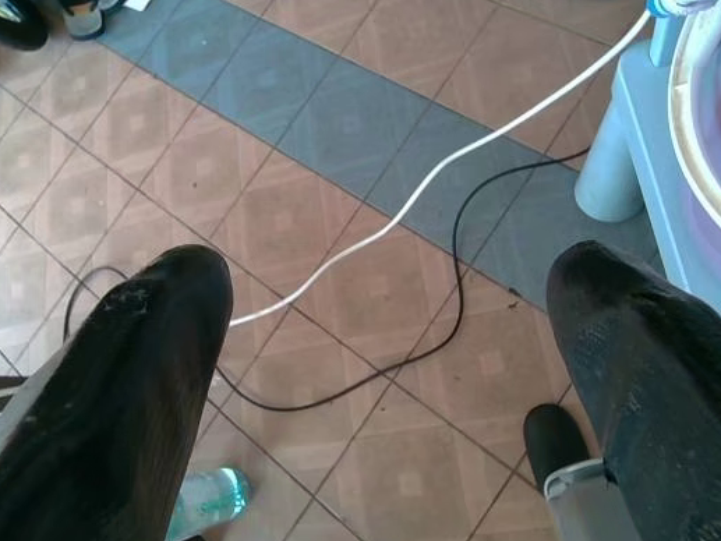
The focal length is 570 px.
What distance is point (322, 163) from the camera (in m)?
0.922

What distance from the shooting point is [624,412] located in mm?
76

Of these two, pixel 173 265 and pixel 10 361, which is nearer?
pixel 173 265

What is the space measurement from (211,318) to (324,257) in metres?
0.796

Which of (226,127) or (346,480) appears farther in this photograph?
(226,127)

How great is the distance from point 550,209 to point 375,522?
49.5cm

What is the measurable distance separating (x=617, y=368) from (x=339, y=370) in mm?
781

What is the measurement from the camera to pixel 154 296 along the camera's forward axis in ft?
0.240

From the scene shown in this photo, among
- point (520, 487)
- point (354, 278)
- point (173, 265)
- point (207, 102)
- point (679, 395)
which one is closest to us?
point (679, 395)

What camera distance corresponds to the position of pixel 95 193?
41.23 inches

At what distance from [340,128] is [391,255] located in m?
0.236

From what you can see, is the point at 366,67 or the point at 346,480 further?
the point at 366,67

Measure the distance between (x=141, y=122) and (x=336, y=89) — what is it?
0.390 metres

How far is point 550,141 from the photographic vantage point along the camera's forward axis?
2.695 ft

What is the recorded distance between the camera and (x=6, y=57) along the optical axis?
1.203 meters

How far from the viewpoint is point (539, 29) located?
2.828 ft

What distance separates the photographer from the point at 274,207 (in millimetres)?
931

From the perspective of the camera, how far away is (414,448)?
78.8cm

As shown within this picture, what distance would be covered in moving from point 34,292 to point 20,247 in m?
0.104

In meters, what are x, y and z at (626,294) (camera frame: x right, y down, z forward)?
(0.036, 0.003, 0.076)

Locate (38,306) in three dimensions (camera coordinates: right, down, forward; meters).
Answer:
(-0.591, 0.065, 1.032)

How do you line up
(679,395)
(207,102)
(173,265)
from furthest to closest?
(207,102) → (173,265) → (679,395)

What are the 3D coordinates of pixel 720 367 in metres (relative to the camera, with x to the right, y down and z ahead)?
(0.039, 0.010, 0.062)
